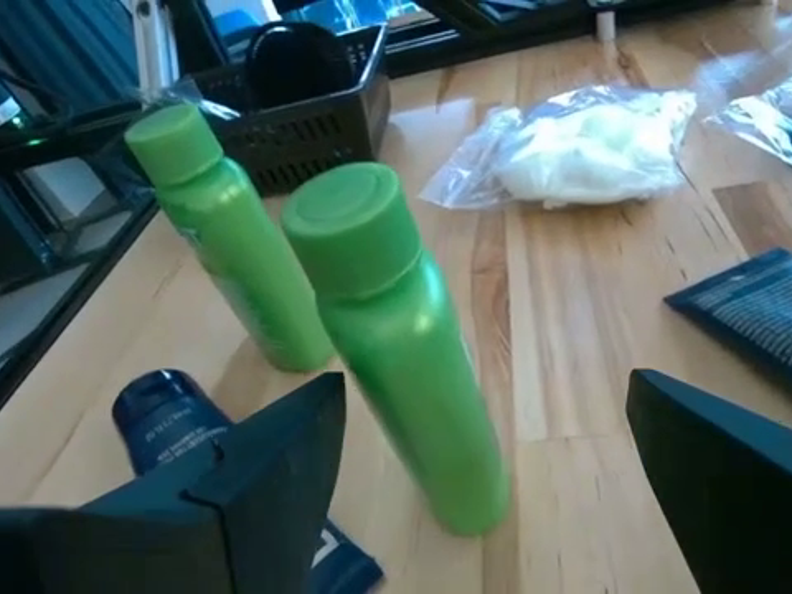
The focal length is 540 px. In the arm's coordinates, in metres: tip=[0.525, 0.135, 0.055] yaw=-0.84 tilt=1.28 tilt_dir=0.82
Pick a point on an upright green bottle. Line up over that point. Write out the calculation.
Upright green bottle: pixel (401, 363)
Going straight down, the gripper lands at: (541, 520)
Gap right in the picture: about -0.015 m
Gap up in the picture: about -0.004 m
Picture right, in the arm's axes = (cos(yaw), sin(yaw)) = (cos(-0.84), sin(-0.84)) = (0.667, -0.745)
Picture up, in the arm's axes = (-sin(yaw), cos(yaw)) = (0.745, 0.667)
Move = gap right * picture right + gap up * picture up = -0.015 * (0.667, -0.745) + (-0.004) * (0.745, 0.667) = (-0.013, 0.009) m
New position = tip + move = (0.525, 0.135) + (-0.013, 0.009) = (0.512, 0.144) m
Length of the move = sqrt((-0.013)^2 + 0.009^2) = 0.016 m
Lined up already (within 0.02 m)? 0.016 < 0.02, so yes
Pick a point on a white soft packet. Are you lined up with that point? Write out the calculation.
White soft packet: pixel (593, 141)
Going straight down, the gripper lands at: (541, 520)
Gap right in the picture: about 0.047 m
Gap up in the picture: about 0.142 m
Picture right, in the arm's axes = (cos(yaw), sin(yaw)) = (cos(-0.84), sin(-0.84)) = (0.667, -0.745)
Picture up, in the arm's axes = (-sin(yaw), cos(yaw)) = (0.745, 0.667)
Move = gap right * picture right + gap up * picture up = 0.047 * (0.667, -0.745) + 0.142 * (0.745, 0.667) = (0.137, 0.060) m
New position = tip + move = (0.525, 0.135) + (0.137, 0.060) = (0.662, 0.195) m
Length of the move = sqrt(0.137^2 + 0.060^2) = 0.150 m
Lined up (within 0.02 m)? 0.150 >= 0.02, so no
